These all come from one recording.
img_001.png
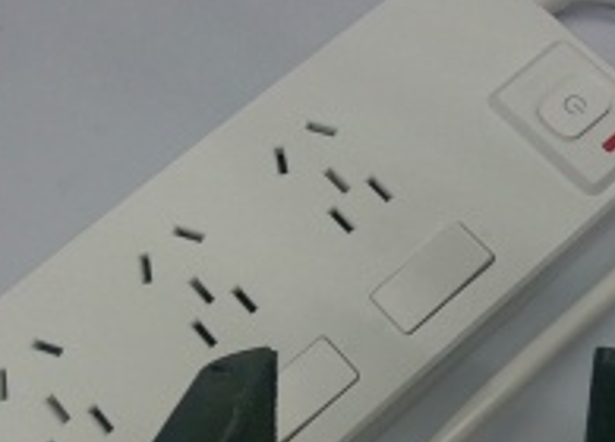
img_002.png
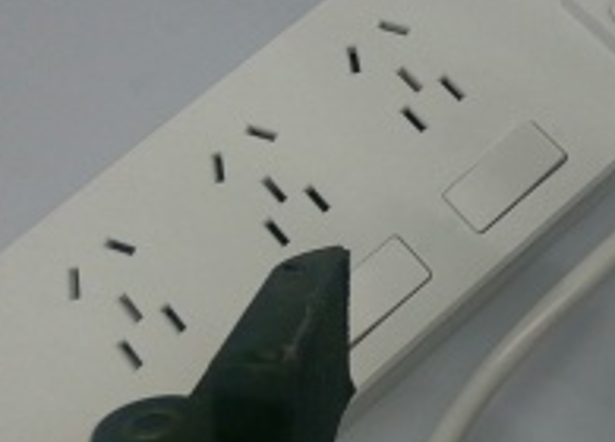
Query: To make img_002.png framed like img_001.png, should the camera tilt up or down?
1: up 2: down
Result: 1
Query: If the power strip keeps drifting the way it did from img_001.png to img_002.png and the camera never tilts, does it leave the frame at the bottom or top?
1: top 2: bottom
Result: 1
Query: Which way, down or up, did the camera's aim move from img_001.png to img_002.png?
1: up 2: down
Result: 2
